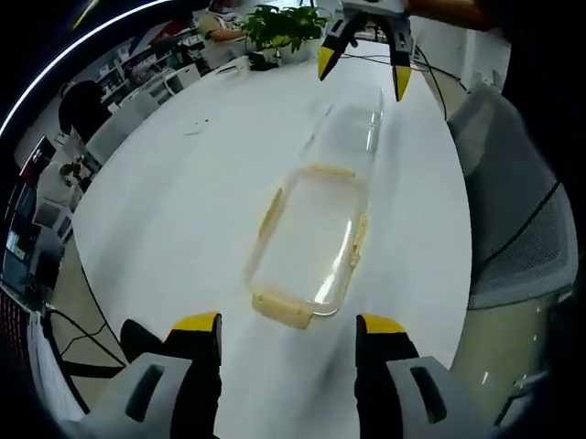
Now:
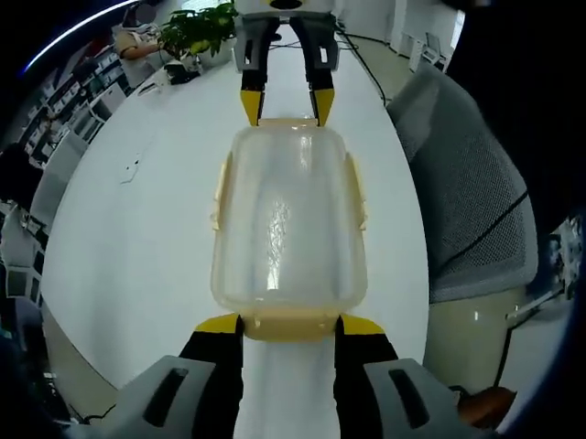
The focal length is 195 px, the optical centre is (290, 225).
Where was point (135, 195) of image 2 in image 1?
[197, 147]
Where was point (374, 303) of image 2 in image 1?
[411, 292]
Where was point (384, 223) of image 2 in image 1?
[433, 216]
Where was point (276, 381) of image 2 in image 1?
[276, 355]
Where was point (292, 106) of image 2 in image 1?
[361, 104]
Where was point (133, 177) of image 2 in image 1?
[198, 134]
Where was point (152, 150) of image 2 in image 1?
[222, 116]
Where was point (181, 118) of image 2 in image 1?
[256, 97]
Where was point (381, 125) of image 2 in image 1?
[440, 136]
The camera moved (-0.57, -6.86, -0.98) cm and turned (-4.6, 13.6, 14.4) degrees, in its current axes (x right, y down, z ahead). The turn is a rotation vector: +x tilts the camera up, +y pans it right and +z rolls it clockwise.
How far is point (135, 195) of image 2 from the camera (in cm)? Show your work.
In image 1: (197, 147)
Lens distortion: too large to triangulate
Depth by eye ≈ 29.9 cm
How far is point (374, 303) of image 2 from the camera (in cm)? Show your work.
In image 1: (411, 292)
Lens distortion: too large to triangulate
Depth by eye ≈ 21.2 cm
